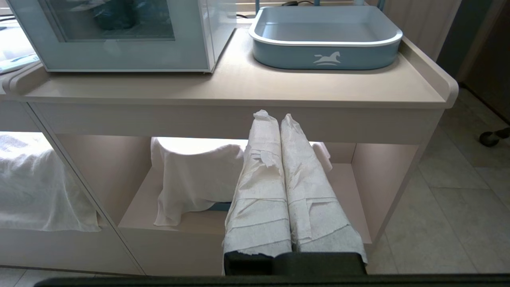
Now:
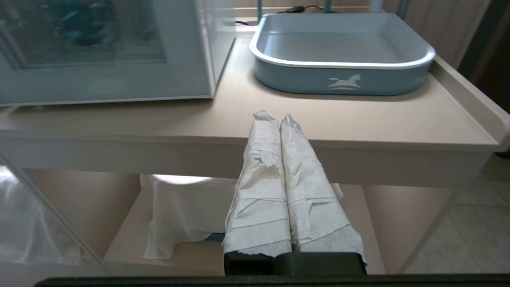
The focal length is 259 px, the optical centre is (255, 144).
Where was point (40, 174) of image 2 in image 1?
[68, 142]
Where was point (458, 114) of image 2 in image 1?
[418, 82]
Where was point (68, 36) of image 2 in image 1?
[100, 19]
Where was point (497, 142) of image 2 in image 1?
[444, 100]
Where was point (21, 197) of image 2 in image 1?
[45, 170]
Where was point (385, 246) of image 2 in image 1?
[369, 212]
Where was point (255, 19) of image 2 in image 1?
[254, 13]
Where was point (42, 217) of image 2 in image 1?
[63, 188]
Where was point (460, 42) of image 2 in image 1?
[439, 33]
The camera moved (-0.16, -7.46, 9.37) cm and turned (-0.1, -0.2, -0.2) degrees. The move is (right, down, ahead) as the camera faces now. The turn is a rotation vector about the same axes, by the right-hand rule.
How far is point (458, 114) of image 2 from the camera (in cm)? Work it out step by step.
Same point in image 1: (418, 82)
Lens distortion: small
Corrected for the turn = (418, 82) rotated by (0.1, 0.2, 0.2) degrees = (420, 82)
Shift in x = 420 - 458 = -38 px
Pixels from centre = 420 - 255 = 165 px
Depth = (focal length · move right - pixels from centre · move ahead) / shift = (259 · (-0.16) - 165 · 9.37) / (-38) = (-41.44 - 1546.05) / (-38) = -1587.49 / (-38) = 41.8 cm
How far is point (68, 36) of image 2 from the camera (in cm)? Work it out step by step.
Same point in image 1: (100, 19)
Lens distortion: small
Corrected for the turn = (100, 19) rotated by (0.1, 0.2, 0.2) degrees = (102, 18)
Shift in x = 102 - 68 = 34 px
Pixels from centre = 102 - 255 = -153 px
Depth = (focal length · move right - pixels from centre · move ahead) / shift = (259 · (-0.16) - (-153) · 9.37) / 34 = (-41.44 - (-1433.61)) / 34 = 1392.17 / 34 = 40.9 cm
